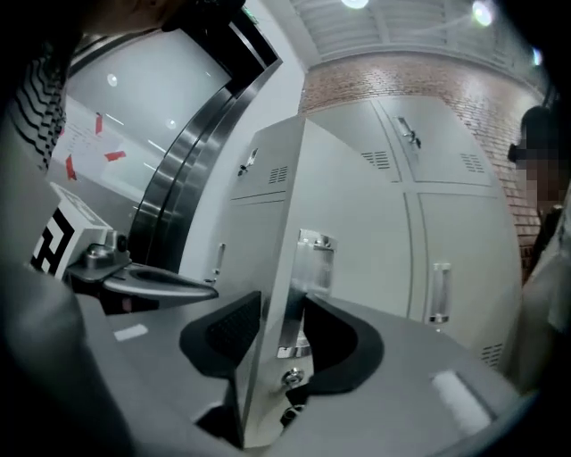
Where in the image do you see a door, and how far from the camera (in m)?
Answer:
(268, 204), 0.409 meters
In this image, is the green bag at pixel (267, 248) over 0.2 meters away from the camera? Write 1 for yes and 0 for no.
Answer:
I don't see a green bag.
